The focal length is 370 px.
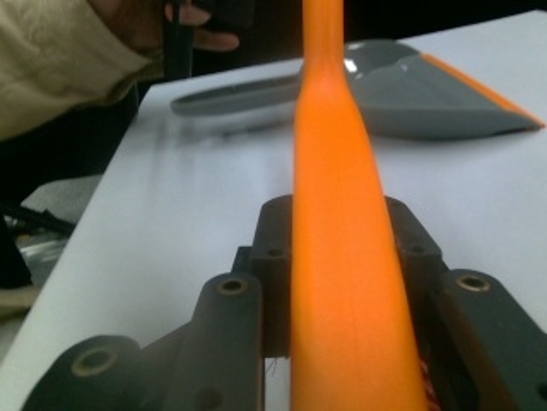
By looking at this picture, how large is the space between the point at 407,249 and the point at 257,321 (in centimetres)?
3.7

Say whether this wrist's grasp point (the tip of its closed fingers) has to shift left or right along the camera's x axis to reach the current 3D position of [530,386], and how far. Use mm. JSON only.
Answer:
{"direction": "right", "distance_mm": 16}

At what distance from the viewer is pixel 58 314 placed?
0.625 ft

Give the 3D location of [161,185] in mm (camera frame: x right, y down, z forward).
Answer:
(-80, -14, 272)

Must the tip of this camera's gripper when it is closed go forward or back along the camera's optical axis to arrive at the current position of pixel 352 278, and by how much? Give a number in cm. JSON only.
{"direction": "back", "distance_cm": 3.9}

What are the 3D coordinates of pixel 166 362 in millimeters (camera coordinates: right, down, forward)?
(-18, 27, 65)

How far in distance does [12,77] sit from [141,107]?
4.63 inches

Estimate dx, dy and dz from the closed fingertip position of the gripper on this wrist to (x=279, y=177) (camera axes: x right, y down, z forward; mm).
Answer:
(-12, -25, 138)

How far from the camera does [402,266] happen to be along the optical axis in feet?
0.255

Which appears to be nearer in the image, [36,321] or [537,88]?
[36,321]

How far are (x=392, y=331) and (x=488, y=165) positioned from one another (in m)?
0.193

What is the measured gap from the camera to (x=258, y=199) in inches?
9.21

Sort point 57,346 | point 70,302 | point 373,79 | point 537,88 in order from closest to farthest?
point 57,346 → point 70,302 → point 537,88 → point 373,79

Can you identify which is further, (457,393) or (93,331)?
(93,331)

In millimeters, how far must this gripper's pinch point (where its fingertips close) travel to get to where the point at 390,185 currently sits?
122

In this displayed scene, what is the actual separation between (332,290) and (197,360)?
2.9 cm

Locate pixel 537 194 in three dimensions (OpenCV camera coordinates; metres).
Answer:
(0.141, -0.006, 0.188)

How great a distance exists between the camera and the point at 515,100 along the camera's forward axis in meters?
0.274

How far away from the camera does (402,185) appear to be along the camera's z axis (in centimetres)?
21.7

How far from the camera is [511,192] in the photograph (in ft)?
0.636

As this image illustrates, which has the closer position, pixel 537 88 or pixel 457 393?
pixel 457 393

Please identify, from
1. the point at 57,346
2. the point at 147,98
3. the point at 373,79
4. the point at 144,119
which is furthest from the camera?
the point at 147,98

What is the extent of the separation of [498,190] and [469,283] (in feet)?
0.510

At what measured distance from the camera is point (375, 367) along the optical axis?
6.0 cm

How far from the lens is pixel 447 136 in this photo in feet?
0.803

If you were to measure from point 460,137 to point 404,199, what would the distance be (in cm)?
7.8

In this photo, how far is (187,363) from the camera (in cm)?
5.4
